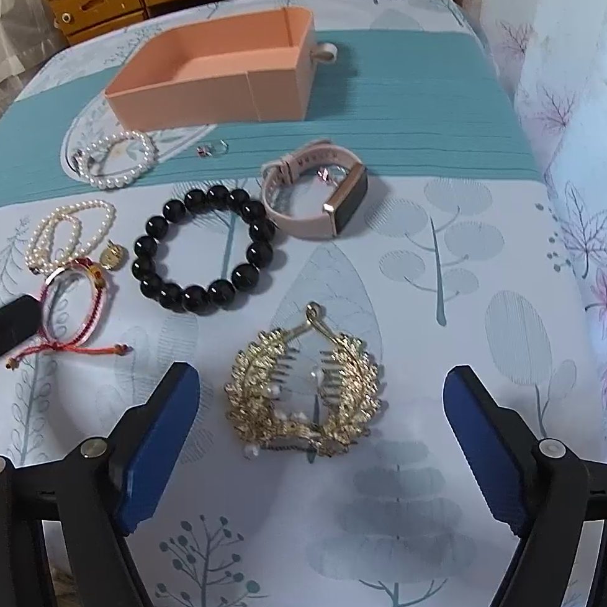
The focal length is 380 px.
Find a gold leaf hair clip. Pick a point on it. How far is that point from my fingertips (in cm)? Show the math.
Where the fingertips would meet: at (322, 380), depth ≈ 12.9 cm
Gold leaf hair clip: at (346, 378), depth ≈ 17.8 cm
Forward = object depth - fingertip depth = 17.8 - 12.9 = 4.9 cm
Right of the fingertips ≈ 1.2 cm
Down from the fingertips ≈ 1.3 cm
Straight-line distance = sqrt(forward^2 + right^2 + down^2) = sqrt(4.9^2 + 1.2^2 + 1.3^2) = 5.2 cm
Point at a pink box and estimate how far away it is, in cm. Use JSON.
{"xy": [218, 62], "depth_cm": 34.3}
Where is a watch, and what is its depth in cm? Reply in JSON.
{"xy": [284, 171], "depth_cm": 23.5}
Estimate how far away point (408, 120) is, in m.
0.27
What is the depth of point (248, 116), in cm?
28.0
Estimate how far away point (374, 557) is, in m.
0.14
